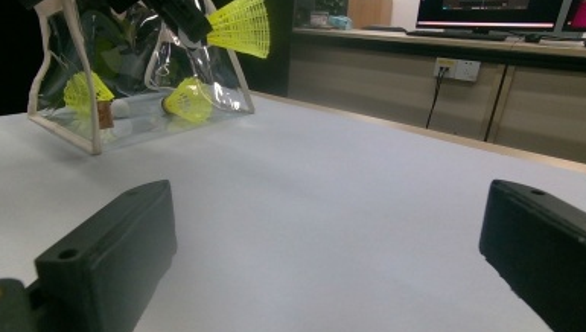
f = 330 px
Operator: Is the wall socket at pixel (x=451, y=69) set back farther from the camera than the surface at (x=49, y=142)?
Robot: yes
Operator: The surface at (x=429, y=92) is it farther from camera than the surface at (x=338, y=143)?
Robot: yes
Operator: How far from the camera would you say the surface at (x=527, y=6) is (centimeters)? Use a full sentence.
Robot: From where the picture was taken, the surface at (x=527, y=6) is about 142.1 cm away.
